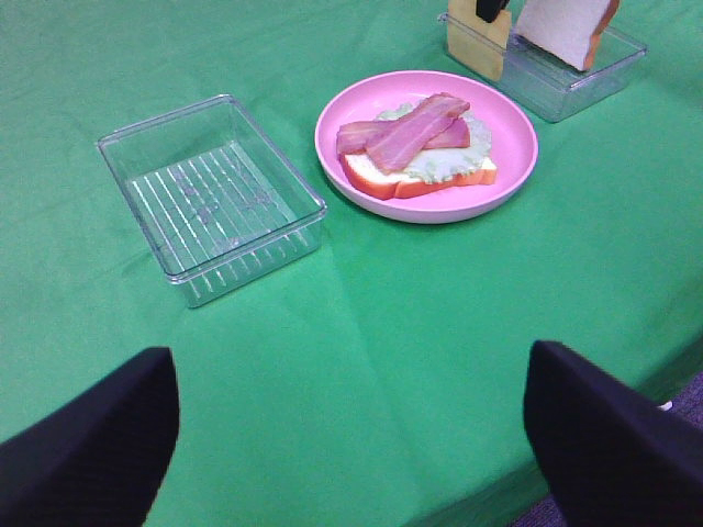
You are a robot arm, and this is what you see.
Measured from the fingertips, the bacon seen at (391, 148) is 40.3 cm away.
